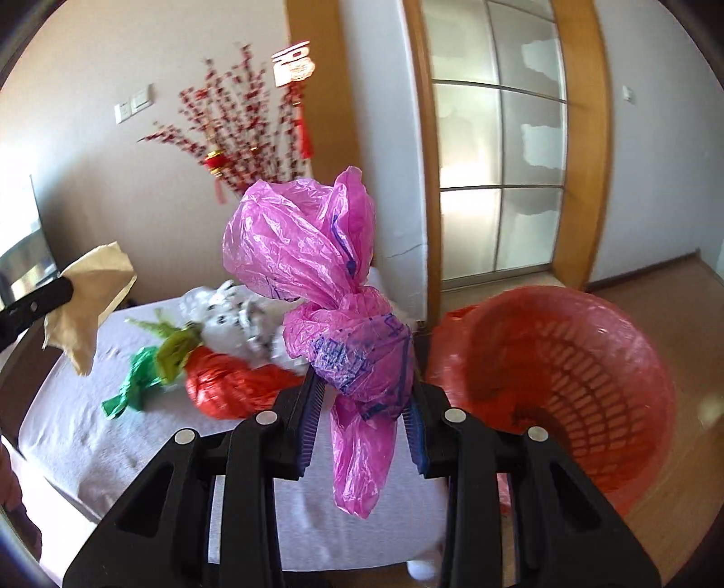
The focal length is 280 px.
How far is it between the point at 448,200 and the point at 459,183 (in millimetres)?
100

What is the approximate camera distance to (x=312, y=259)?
0.413 ft

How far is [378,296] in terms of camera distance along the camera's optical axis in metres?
0.121

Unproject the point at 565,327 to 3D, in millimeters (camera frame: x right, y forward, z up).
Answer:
(279, 307, -45)

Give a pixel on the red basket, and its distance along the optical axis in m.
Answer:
(588, 362), 0.290 m

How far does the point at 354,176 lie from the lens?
12.4 centimetres

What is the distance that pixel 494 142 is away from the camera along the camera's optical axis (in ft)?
3.458

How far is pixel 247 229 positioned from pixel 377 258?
872 millimetres

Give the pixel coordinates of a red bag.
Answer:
[226, 389]

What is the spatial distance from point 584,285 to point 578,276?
0.073 m

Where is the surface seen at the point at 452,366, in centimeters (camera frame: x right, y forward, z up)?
(8.1, 23.4, -6.4)

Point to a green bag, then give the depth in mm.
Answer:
(136, 385), 235 mm

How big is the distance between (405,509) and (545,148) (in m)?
1.583

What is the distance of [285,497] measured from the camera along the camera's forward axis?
6.40 inches

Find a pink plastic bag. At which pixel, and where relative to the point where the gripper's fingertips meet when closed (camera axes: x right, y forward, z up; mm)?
(317,253), offset (-21, -4, 55)

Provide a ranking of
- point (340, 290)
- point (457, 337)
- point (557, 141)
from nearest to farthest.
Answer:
point (340, 290) < point (457, 337) < point (557, 141)

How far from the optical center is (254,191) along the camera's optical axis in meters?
0.156

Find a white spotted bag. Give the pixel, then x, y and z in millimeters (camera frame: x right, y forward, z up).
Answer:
[235,312], at (-125, 258, -18)

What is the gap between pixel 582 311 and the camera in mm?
282

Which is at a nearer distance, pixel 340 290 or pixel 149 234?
pixel 340 290

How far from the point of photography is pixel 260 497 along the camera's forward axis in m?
0.048

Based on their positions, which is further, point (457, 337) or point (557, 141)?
point (557, 141)
